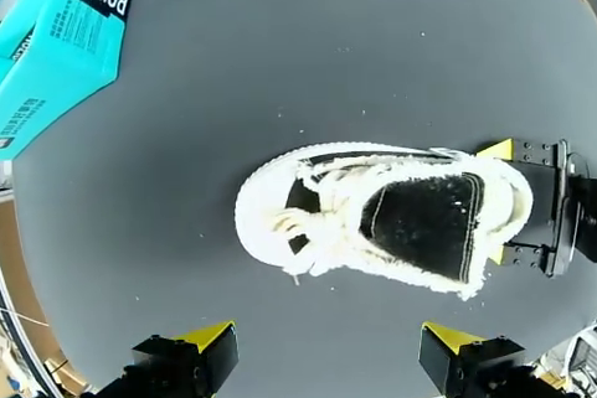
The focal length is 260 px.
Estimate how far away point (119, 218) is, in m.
0.225
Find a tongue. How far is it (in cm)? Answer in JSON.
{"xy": [420, 221], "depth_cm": 13.6}
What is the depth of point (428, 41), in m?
0.196
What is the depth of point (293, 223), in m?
0.164
